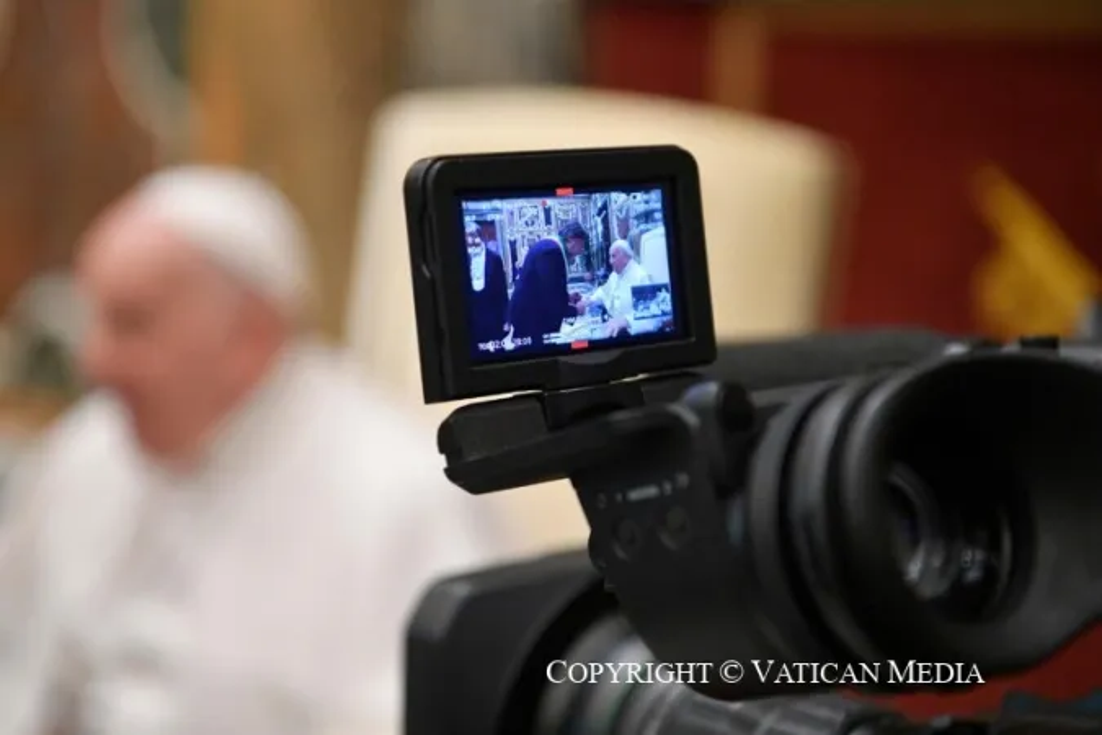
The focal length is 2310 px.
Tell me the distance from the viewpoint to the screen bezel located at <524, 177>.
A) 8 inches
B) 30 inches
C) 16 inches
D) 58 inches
B
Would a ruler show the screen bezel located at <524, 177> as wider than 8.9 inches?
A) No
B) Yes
A
